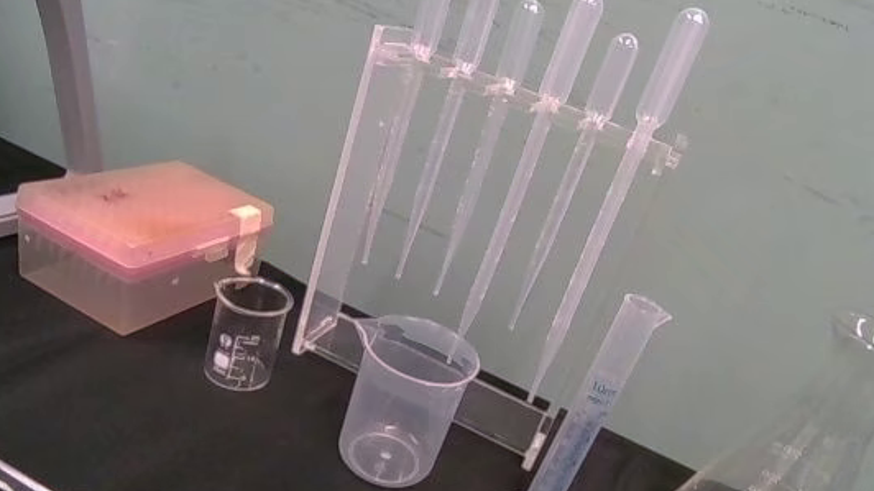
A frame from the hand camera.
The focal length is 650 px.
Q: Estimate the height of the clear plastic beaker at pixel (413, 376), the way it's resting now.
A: It stands 2.7 inches high.
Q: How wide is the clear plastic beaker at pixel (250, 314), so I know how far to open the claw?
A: I'd estimate 1.3 inches.
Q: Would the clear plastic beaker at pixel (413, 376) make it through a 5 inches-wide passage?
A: Yes
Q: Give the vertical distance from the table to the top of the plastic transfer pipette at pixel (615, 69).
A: It reaches 8.6 inches.
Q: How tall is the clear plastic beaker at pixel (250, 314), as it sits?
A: Its top is 1.9 inches up.
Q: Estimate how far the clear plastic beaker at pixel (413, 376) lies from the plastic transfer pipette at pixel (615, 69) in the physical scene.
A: Around 7.0 inches.
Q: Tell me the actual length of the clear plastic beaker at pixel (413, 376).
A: My estimate is 3.2 inches.
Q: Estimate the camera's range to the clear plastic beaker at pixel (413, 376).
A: 13.1 inches.
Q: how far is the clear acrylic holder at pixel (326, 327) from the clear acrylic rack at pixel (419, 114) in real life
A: My estimate is 12.6 inches.
